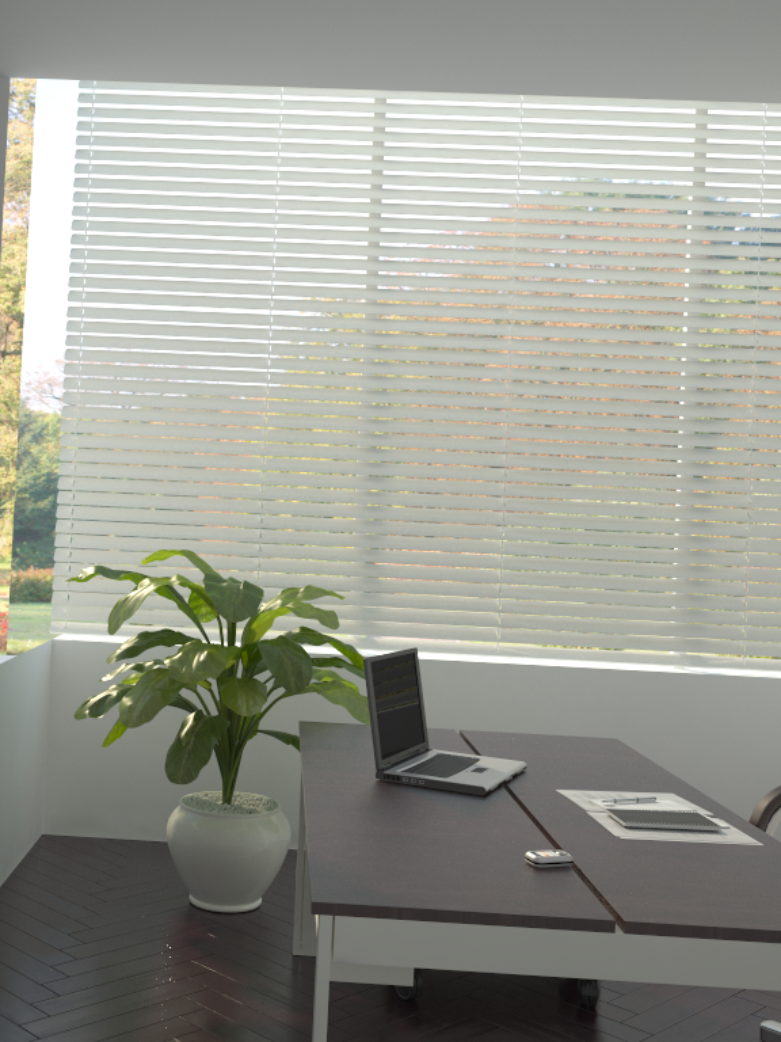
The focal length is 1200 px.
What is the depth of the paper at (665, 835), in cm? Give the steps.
Edge pixels: (605, 826), (744, 833)
Actual span ≈ 29.4 cm
Span in pixels = √((744 − 605)² + (833 − 826)²) = 139 px
Depth = focal length × actual span ÷ span in pixels = 1200 × 29.4 ÷ 139 = 253.8 cm
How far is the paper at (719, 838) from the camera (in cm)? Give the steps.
Edge pixels: (586, 811), (761, 844)
Actual span ≈ 37.8 cm
Span in pixels = √((761 − 586)² + (844 − 811)²) = 178 px
Depth = focal length × actual span ÷ span in pixels = 1200 × 37.8 ÷ 178 = 254.8 cm
